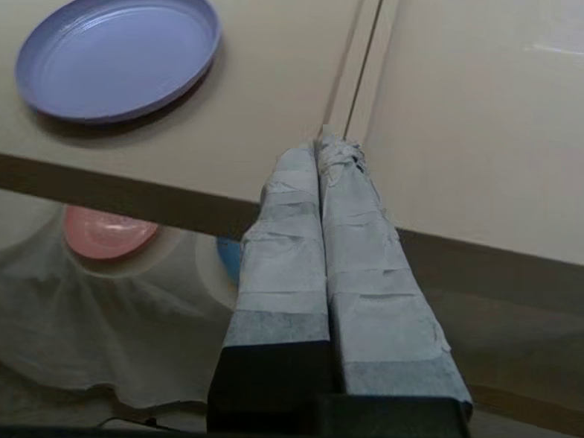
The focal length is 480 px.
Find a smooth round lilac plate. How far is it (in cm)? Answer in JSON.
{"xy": [117, 52], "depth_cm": 46.8}
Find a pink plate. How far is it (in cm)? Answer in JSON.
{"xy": [105, 235], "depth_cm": 83.2}
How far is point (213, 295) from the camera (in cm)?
77.0
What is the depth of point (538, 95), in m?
0.389
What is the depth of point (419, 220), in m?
0.333
